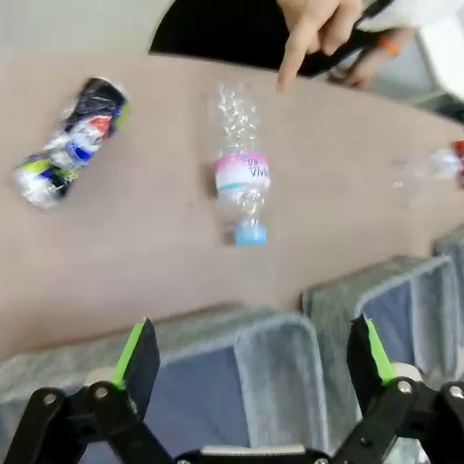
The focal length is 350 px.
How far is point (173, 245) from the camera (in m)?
0.340
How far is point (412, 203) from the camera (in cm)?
57.5
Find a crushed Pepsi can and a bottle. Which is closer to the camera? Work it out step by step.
Crushed Pepsi can: at (45, 176), depth ≈ 23.7 cm
Bottle: at (241, 166), depth ≈ 33.0 cm
Compare the depths: 23.7 < 33.0
Closer: crushed Pepsi can
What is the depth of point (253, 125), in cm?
40.4
